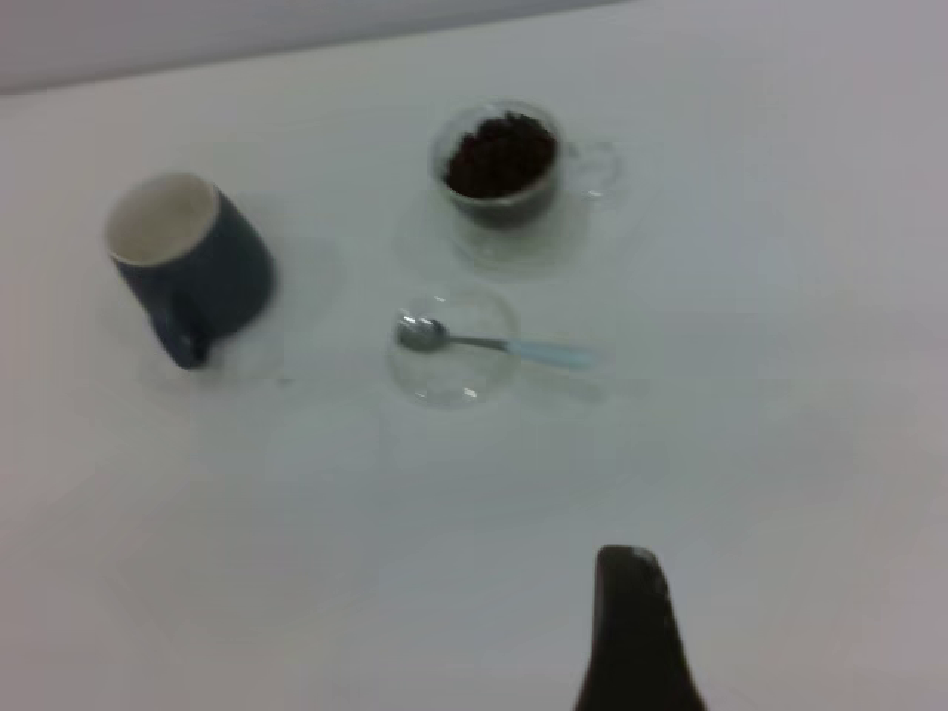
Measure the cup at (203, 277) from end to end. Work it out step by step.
Actual size ≈ 11.5 cm
Endpoints: (146, 182), (235, 331)
Size in the image = √((235 - 146)² + (331 - 182)²) = 174 px
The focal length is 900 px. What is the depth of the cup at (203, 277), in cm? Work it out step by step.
Distance = focal length × actual size / size in the image = 900 × 11.5 / 174 = 59.5 cm
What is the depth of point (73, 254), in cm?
71.8
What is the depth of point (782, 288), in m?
0.563
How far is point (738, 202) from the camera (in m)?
0.605
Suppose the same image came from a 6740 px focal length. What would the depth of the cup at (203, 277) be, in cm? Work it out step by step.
Distance = focal length × actual size / size in the image = 6740 × 11.5 / 174 = 445.5 cm
